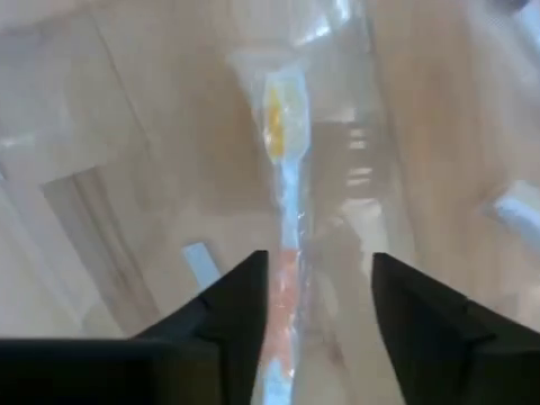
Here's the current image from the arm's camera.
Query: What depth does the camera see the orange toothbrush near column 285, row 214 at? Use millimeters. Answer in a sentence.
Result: I'd say 146 mm.
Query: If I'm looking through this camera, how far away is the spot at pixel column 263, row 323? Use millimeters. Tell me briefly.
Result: About 97 mm from the camera.
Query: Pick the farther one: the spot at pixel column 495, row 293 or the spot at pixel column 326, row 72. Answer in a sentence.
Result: The farther one is the spot at pixel column 495, row 293.
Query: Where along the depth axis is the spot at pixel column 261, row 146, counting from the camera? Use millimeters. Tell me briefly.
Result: About 137 mm from the camera.
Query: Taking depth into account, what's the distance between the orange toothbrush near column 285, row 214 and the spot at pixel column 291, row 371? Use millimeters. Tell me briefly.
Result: About 78 mm apart.
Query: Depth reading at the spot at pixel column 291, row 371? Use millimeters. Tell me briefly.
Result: Roughly 169 mm from the viewpoint.
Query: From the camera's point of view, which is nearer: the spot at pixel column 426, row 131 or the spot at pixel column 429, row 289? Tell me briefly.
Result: the spot at pixel column 429, row 289
